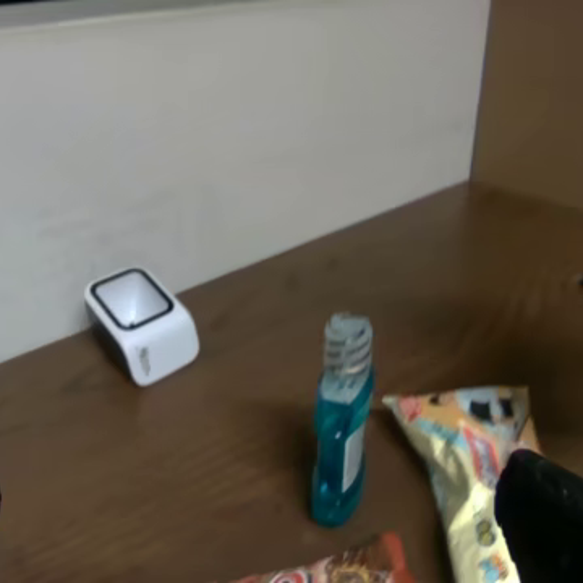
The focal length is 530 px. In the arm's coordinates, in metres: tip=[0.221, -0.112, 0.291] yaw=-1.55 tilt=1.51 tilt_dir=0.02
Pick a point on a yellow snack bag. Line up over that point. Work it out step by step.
Yellow snack bag: at (468, 426)
Going straight down, the gripper lands: below the image
Error right in the image ≈ 0.173 m
Error up in the image ≈ 0.257 m
Image right, in the arm's axes = (cos(yaw), sin(yaw)) = (cos(-1.55), sin(-1.55)) = (0.021, -1.000)
Image up, in the arm's axes = (-sin(yaw), cos(yaw)) = (1.000, 0.021)
Move = error right × image right + error up × image up = 0.173 × (0.021, -1.000) + 0.257 × (1.000, 0.021) = (0.261, -0.168) m
Target = tip + move = (0.221, -0.112) + (0.261, -0.168) = (0.482, -0.280) m
Distance to move = √(0.261² + (-0.168)²) = 0.310 m
Lined up before the move (within 0.02 m)? 0.310 ≥ 0.02, so no
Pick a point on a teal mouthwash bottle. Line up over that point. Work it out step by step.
Teal mouthwash bottle: at (345, 381)
Going straight down, the gripper lands: below the image
Error right in the image ≈ 0.062 m
Error up in the image ≈ 0.221 m
Image right, in the arm's axes = (cos(yaw), sin(yaw)) = (cos(-1.55), sin(-1.55)) = (0.021, -1.000)
Image up, in the arm's axes = (-sin(yaw), cos(yaw)) = (1.000, 0.021)
Move = error right × image right + error up × image up = 0.062 × (0.021, -1.000) + 0.221 × (1.000, 0.021) = (0.222, -0.057) m
Target = tip + move = (0.221, -0.112) + (0.222, -0.057) = (0.443, -0.169) m
Distance to move = √(0.222² + (-0.057)²) = 0.229 m
Lined up before the move (within 0.02 m)? 0.229 ≥ 0.02, so no
